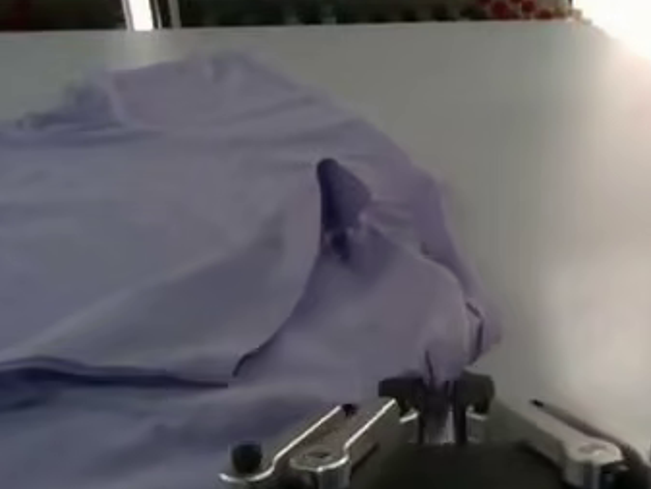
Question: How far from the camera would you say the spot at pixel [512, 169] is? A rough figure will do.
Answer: 16 in.

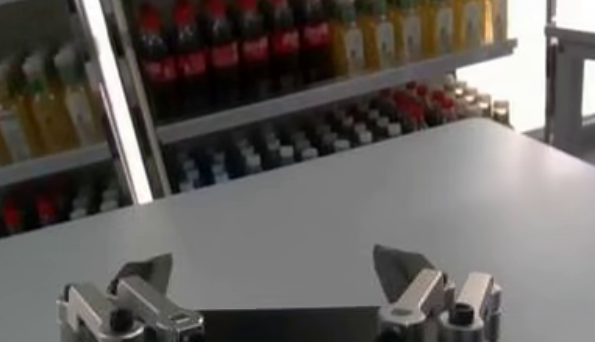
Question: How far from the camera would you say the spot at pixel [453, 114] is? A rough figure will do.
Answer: 50 in.

